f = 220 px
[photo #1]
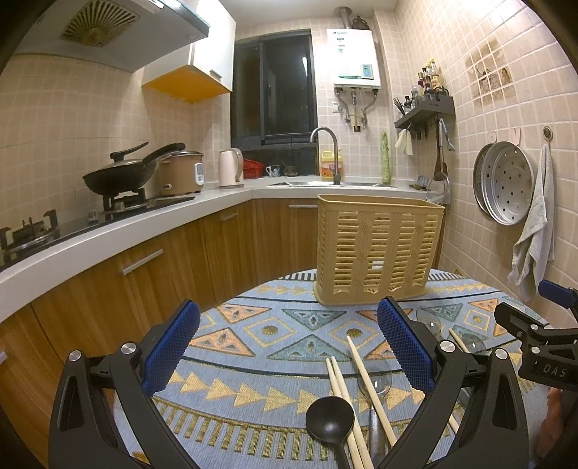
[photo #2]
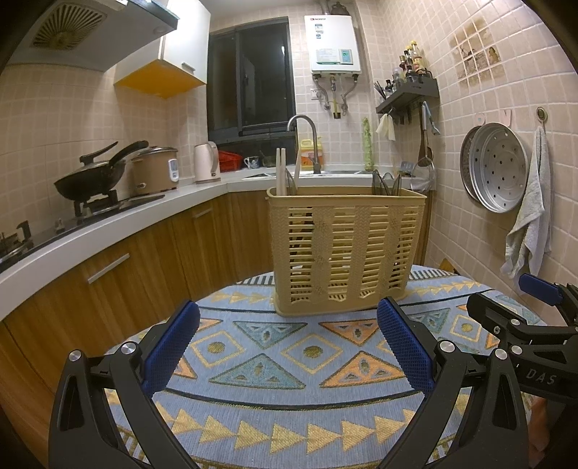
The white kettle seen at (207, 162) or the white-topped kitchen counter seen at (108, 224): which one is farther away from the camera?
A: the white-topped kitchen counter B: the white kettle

B: the white kettle

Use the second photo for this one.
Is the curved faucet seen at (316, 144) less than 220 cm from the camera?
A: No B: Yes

B: Yes

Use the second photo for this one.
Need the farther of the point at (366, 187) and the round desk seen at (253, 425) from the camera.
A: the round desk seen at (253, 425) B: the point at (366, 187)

B: the point at (366, 187)

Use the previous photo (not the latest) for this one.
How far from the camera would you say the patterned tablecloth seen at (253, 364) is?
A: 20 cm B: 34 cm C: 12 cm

A: 20 cm

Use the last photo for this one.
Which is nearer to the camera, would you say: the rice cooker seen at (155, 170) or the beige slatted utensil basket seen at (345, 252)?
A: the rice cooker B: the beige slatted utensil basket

B: the beige slatted utensil basket

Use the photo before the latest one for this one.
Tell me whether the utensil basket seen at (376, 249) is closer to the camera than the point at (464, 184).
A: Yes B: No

A: Yes

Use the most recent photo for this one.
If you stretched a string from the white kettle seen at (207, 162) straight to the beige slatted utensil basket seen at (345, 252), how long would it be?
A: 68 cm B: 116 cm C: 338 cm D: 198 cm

B: 116 cm

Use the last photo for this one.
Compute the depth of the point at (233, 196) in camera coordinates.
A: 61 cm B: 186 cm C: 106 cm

C: 106 cm

